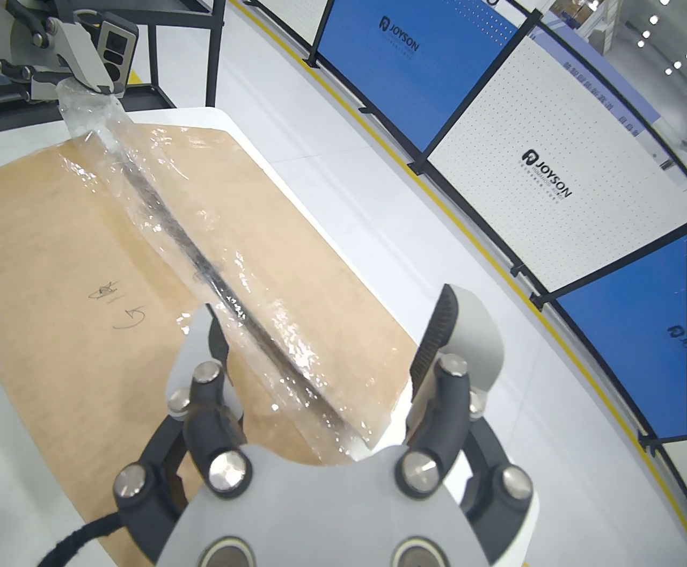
[INFO] front-most of the spot at pixel [284, 43], the spot at pixel [516, 390]: the spot at pixel [516, 390]
[INFO] the spot at pixel [488, 78]–the spot at pixel [422, 450] distance: 226 centimetres
[INFO] the spot at pixel [422, 450] depth (from camera): 6 centimetres
[INFO] the spot at pixel [596, 347] z-depth: 175 centimetres
[INFO] estimated depth of the spot at pixel [197, 118]: 52 centimetres
